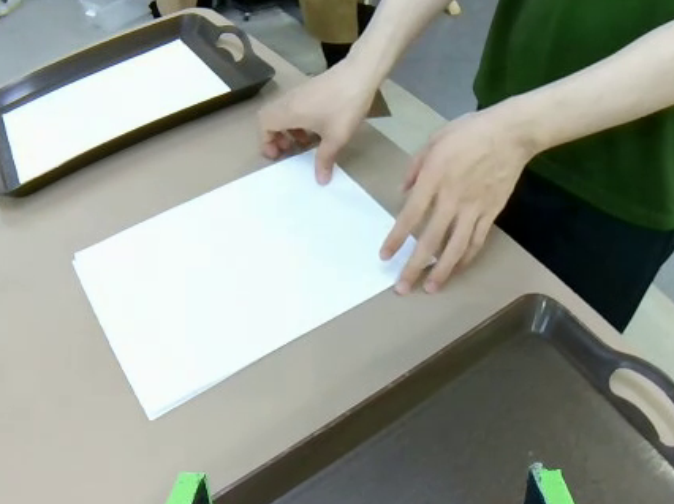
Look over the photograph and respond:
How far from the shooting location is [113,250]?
1.819ft

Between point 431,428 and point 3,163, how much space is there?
2.023 feet

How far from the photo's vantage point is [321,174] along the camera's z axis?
0.60 meters

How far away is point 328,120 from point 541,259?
40.0 cm

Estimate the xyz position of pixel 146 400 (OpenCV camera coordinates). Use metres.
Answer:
(-0.157, 0.119, 0.440)

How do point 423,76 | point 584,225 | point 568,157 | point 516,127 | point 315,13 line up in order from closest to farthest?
point 516,127 → point 568,157 → point 584,225 → point 315,13 → point 423,76

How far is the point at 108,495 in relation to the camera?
0.38 metres

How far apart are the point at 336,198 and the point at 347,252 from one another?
0.256ft

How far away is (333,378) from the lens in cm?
45.5

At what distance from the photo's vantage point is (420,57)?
8.647 ft

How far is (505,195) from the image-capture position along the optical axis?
0.48 metres

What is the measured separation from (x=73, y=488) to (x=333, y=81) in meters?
0.45

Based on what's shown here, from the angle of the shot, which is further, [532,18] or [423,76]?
[423,76]

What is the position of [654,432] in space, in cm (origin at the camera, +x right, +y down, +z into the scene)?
(26.2, 14.4, 40.4)

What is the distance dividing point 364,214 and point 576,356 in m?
0.25

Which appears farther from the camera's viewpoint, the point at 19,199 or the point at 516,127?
the point at 19,199

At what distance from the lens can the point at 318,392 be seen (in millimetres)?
446

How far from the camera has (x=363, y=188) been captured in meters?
0.61

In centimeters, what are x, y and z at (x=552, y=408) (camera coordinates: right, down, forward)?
(17.4, 12.4, 42.5)

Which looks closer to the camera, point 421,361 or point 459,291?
point 421,361

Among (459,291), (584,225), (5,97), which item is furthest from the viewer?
(5,97)

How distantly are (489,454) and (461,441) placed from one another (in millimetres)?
24

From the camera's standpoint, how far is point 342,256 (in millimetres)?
543
